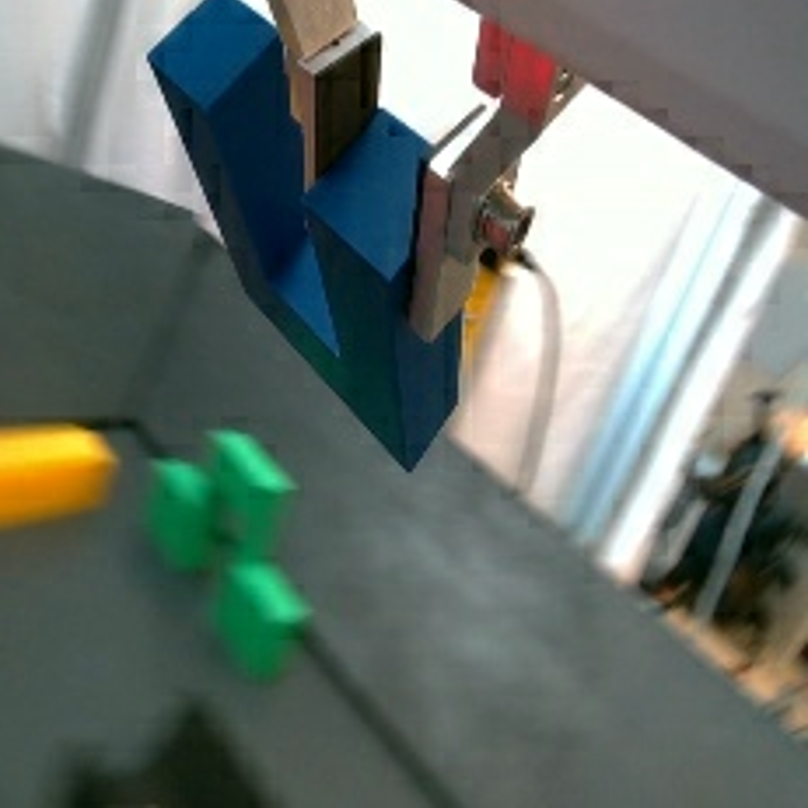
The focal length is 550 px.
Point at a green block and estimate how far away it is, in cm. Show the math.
Location: (260, 617)
Endpoints: (217, 598), (296, 637)
Apparent span = √((296 − 217)² + (637 − 598)²) = 88 px
Physical span ≈ 6.7 cm
Distance = focal length × physical span / apparent span = 550 × 6.7 / 88 = 41.9 cm
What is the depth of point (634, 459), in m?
0.525
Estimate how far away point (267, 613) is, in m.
0.408
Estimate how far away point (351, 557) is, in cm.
50.1
